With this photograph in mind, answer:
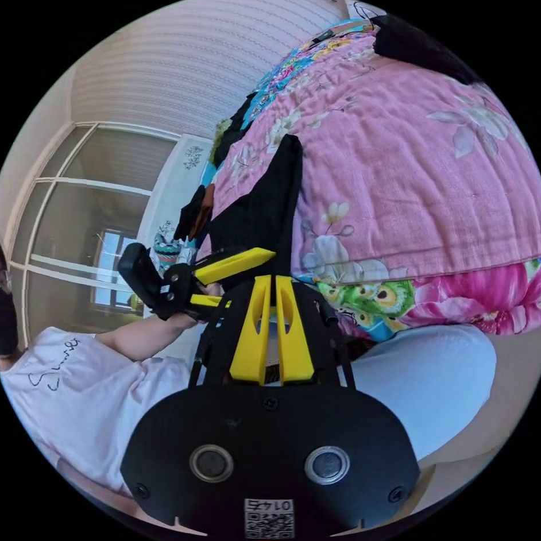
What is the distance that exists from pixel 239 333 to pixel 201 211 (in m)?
1.13

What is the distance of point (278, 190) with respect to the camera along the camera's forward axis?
340 millimetres

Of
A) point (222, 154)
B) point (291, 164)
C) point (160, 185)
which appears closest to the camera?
point (291, 164)

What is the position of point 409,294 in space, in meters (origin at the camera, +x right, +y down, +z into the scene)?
(0.183, 0.031, 0.161)

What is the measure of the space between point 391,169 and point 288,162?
8.97 inches

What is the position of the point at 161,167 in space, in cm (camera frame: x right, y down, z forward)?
(-164.8, -156.7, 179.8)

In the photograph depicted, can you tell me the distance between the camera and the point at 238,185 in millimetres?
708

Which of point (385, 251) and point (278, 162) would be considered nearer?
point (385, 251)

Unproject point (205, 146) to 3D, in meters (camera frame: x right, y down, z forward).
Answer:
(-1.025, -1.964, 1.970)

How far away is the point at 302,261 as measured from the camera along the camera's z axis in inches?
11.71

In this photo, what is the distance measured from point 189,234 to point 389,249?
1.24 m

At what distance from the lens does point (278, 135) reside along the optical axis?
46.8 centimetres

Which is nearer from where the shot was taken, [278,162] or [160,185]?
[278,162]

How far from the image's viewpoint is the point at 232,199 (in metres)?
0.73

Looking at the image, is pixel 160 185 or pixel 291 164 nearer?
pixel 291 164

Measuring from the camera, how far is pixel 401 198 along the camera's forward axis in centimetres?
15.7

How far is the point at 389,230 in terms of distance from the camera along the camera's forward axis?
176mm

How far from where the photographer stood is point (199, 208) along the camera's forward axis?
100.2 cm

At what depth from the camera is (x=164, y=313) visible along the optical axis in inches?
6.74

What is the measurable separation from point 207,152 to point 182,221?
180.8cm

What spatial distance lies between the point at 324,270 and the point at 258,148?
66.7 cm

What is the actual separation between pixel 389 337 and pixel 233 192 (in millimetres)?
835

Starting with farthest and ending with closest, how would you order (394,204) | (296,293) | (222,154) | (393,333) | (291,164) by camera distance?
(222,154)
(291,164)
(393,333)
(394,204)
(296,293)
